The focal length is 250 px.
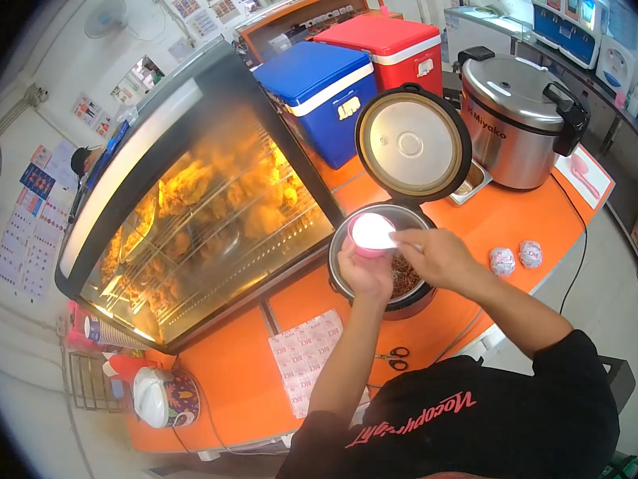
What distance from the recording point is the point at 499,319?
0.269 meters

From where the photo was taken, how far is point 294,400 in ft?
2.102

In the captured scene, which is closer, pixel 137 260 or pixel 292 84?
pixel 137 260

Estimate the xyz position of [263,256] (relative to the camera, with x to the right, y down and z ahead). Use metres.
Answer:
(-0.173, 0.051, 0.745)

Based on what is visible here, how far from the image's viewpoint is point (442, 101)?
1.202ft

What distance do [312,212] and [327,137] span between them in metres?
0.273

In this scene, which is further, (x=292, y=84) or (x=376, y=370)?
(x=292, y=84)

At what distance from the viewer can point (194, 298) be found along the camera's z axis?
795 mm

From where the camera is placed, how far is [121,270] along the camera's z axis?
1.958 ft

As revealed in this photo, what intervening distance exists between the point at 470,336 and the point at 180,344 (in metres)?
0.990

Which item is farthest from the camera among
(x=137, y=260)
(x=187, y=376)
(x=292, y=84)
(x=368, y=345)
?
(x=187, y=376)

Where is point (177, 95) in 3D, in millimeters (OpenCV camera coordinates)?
(-277, -277, 352)

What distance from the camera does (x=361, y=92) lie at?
68.4 centimetres

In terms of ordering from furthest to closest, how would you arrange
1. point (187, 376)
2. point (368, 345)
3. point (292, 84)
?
point (187, 376) → point (292, 84) → point (368, 345)

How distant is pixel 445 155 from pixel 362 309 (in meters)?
0.349

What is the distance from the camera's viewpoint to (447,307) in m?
0.600

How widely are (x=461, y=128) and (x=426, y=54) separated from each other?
537mm

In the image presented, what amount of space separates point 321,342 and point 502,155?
810 millimetres

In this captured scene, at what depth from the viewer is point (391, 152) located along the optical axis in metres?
0.522

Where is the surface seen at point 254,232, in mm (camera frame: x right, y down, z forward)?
(-192, -22, 717)

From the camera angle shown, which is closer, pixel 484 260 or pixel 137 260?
pixel 137 260

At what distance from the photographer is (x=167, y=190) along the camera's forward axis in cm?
56.6

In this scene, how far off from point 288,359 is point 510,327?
2.091ft
